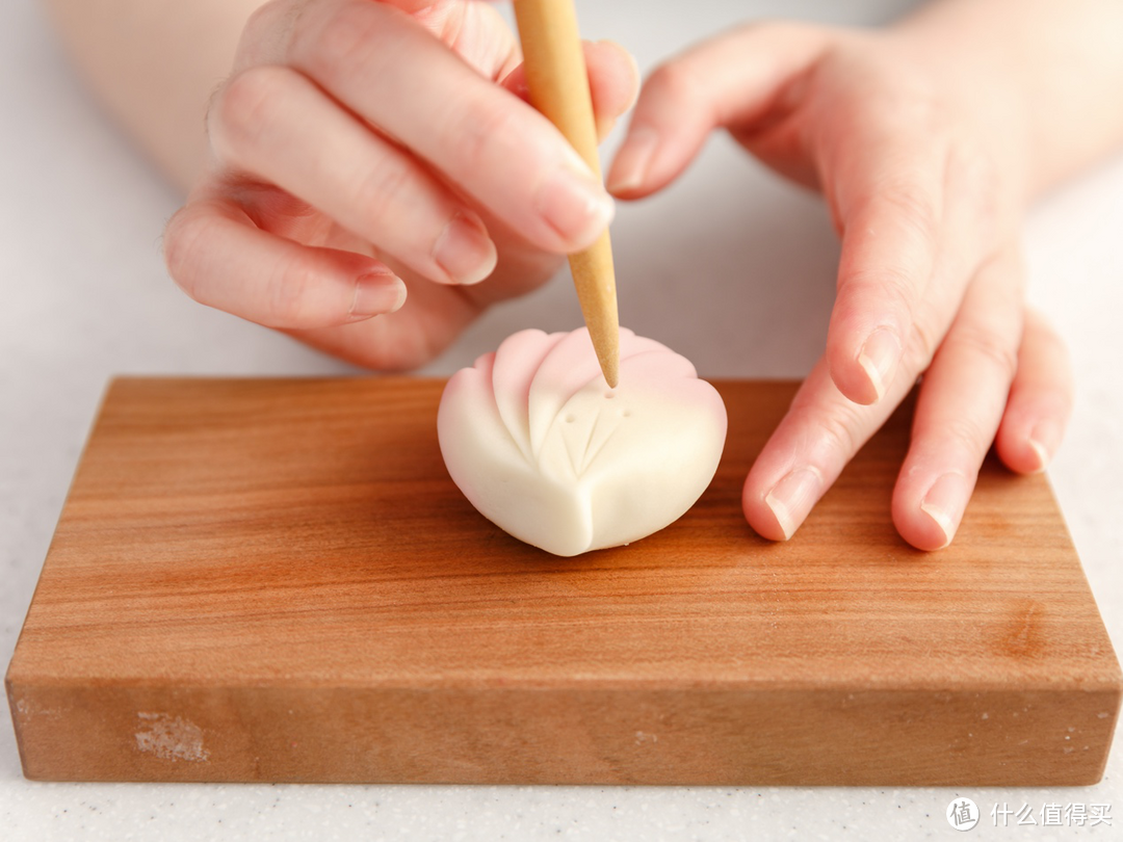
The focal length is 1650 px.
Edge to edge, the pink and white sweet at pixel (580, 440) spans 0.05 meters.
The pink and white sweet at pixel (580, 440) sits 0.27 meters from the camera.
